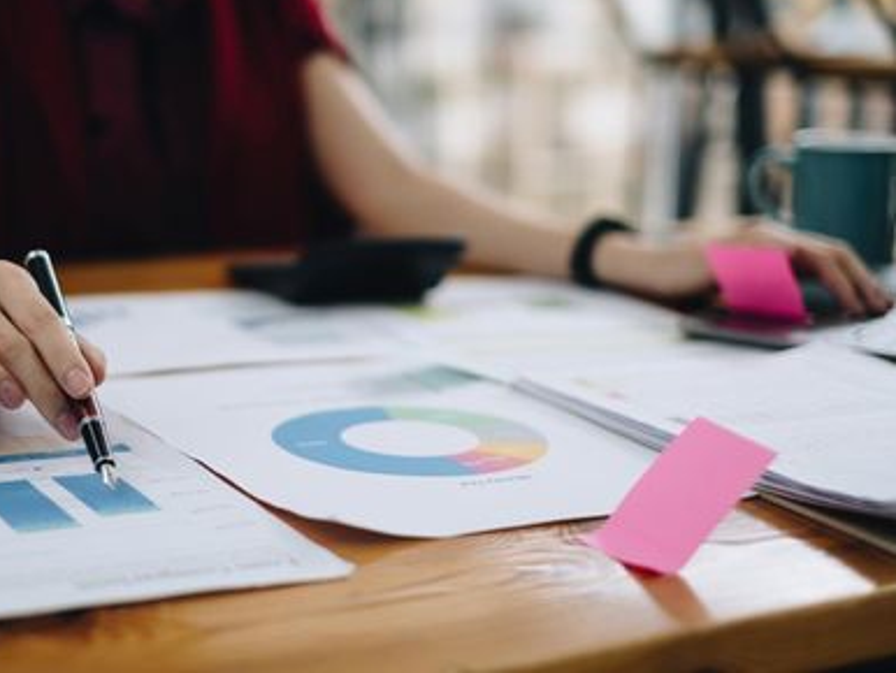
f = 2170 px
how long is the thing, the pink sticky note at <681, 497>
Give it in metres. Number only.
0.074

